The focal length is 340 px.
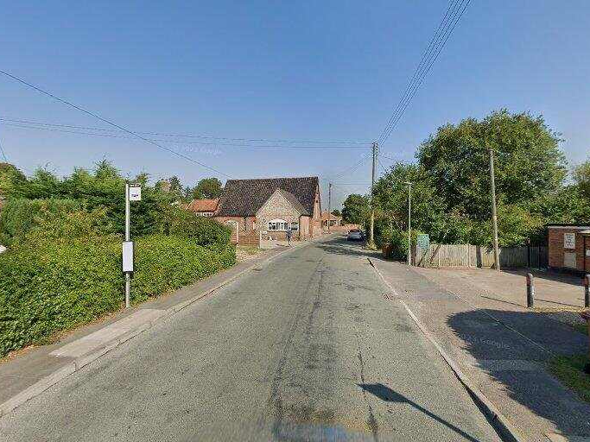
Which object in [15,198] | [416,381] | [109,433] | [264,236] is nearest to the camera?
[109,433]

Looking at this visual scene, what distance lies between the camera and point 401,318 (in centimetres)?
963

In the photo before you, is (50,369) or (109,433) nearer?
(109,433)

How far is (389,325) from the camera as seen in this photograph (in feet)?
29.3

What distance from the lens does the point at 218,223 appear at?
1936cm

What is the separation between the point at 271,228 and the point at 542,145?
3134cm

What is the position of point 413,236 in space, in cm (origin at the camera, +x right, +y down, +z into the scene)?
(823, 112, 2383)

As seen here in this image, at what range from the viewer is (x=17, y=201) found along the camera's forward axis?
45.9 feet

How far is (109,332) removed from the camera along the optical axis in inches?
299

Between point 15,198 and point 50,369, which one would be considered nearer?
point 50,369

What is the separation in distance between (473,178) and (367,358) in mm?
22237

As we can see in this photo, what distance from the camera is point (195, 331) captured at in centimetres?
827

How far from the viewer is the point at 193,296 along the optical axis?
11800 millimetres

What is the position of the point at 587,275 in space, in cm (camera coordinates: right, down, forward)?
(893, 168, 1044)

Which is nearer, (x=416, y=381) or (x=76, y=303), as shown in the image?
(x=416, y=381)

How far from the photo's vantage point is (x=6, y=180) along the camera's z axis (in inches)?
715

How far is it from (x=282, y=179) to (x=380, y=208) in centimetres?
2772

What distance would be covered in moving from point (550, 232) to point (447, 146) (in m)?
10.2

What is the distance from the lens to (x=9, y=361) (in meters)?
5.87

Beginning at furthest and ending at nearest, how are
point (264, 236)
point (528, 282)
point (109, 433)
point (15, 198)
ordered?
point (264, 236) > point (15, 198) > point (528, 282) > point (109, 433)

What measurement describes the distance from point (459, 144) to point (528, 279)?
1787cm

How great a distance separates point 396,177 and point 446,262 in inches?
383

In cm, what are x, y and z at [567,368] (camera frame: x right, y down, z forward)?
(475, 258, 598)
